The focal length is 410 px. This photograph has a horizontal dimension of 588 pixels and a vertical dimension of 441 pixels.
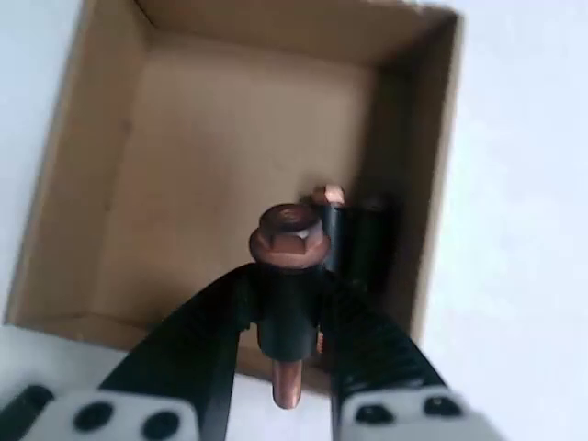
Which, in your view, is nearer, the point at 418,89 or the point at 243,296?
the point at 243,296

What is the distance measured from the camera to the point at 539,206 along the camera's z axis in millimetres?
207

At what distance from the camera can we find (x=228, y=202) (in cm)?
20.9

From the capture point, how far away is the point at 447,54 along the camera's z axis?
17.0 centimetres

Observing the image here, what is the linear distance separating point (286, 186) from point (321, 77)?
61 millimetres

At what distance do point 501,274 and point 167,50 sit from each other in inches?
8.09

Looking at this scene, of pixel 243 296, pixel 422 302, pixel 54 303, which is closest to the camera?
pixel 243 296

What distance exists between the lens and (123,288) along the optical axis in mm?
205

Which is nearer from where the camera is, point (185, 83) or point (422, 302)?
point (422, 302)

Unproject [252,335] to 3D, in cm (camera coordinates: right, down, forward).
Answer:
(-2.4, 5.5, 19.9)

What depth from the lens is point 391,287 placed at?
0.178 m

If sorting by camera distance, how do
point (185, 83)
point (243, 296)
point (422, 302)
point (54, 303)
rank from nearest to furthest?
point (243, 296)
point (422, 302)
point (54, 303)
point (185, 83)

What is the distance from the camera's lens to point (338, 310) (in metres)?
0.112

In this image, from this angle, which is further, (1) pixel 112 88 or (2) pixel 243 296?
(1) pixel 112 88

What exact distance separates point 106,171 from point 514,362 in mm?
216

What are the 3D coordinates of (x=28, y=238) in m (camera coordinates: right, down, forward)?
(-0.108, 0.007, 0.163)

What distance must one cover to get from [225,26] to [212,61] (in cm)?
1.8

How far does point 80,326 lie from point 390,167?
159 mm

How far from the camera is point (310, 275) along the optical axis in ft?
0.388

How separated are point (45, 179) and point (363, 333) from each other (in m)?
0.141

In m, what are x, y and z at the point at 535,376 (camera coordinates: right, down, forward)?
(0.109, 0.073, 0.195)

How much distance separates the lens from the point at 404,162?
199mm

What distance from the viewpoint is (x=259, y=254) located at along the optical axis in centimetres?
11.6
